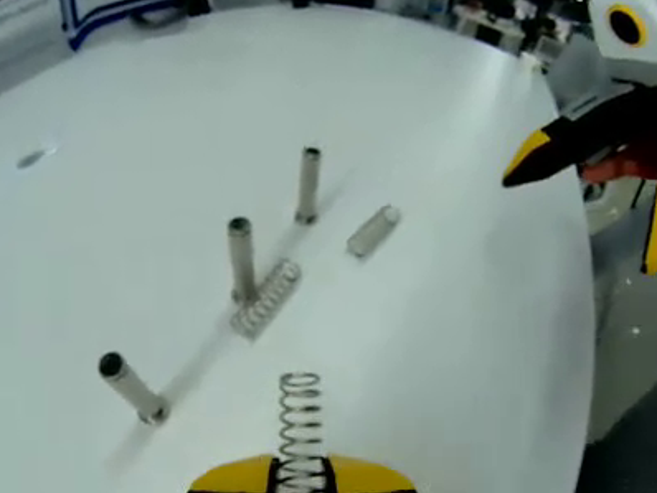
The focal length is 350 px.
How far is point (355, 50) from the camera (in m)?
0.598
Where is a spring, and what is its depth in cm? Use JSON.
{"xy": [255, 317], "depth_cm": 19.9}
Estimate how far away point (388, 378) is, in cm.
18.3
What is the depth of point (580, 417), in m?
0.163
